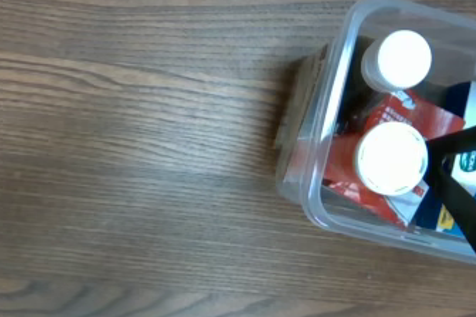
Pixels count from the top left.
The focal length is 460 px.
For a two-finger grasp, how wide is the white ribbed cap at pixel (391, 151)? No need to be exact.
It's about 0.03 m across.
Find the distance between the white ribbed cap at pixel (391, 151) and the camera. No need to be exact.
Close to 0.21 m.
